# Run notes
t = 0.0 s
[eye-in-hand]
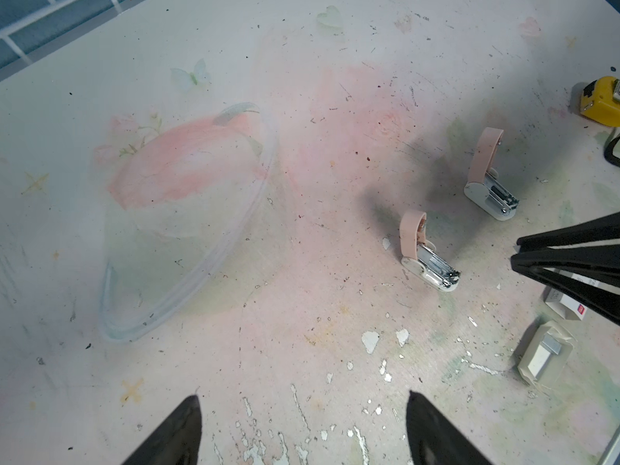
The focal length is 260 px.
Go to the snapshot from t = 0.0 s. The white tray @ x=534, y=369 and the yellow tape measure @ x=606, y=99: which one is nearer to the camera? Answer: The white tray
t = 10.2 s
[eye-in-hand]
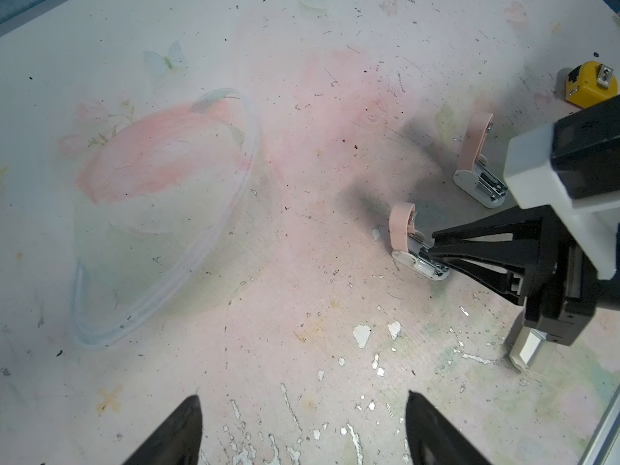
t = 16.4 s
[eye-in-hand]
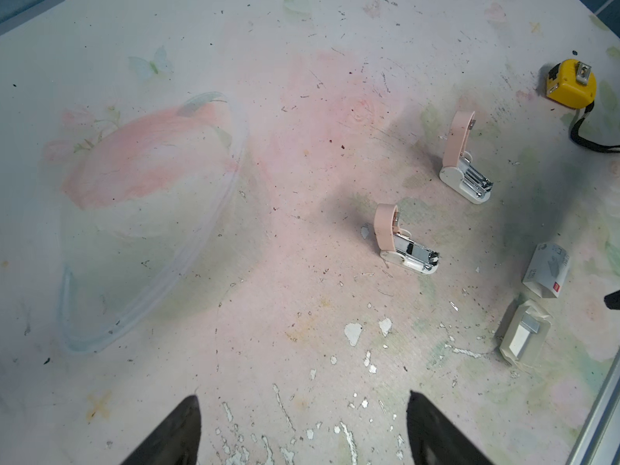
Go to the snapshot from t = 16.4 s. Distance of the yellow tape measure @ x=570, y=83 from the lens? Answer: ~36.6 cm
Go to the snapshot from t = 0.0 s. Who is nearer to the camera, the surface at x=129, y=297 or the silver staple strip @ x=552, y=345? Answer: The surface at x=129, y=297
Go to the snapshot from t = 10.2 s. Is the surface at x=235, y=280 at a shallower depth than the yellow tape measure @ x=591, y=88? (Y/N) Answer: Y
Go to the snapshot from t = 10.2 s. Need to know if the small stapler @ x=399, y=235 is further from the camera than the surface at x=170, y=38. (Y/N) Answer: N
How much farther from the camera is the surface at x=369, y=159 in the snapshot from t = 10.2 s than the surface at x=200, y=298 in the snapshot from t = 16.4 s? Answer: 6.7 cm
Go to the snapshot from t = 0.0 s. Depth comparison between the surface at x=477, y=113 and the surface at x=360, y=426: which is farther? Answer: The surface at x=477, y=113
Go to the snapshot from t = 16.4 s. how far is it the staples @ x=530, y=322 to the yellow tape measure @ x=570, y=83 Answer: ~29.7 cm
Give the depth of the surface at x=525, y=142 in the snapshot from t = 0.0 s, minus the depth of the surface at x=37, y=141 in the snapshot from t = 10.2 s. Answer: 10.4 cm
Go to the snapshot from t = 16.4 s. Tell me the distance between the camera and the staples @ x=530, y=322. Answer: ~28.7 cm
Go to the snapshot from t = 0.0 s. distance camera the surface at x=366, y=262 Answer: ~29.0 cm
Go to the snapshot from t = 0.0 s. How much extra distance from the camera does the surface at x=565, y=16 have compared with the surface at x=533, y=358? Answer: ~14.4 cm
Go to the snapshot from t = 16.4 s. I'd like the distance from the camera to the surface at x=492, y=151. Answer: ~35.2 cm
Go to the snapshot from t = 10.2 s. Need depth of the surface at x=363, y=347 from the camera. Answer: ~25.8 cm
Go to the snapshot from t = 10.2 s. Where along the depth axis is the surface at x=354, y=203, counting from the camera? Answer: ~29.5 cm
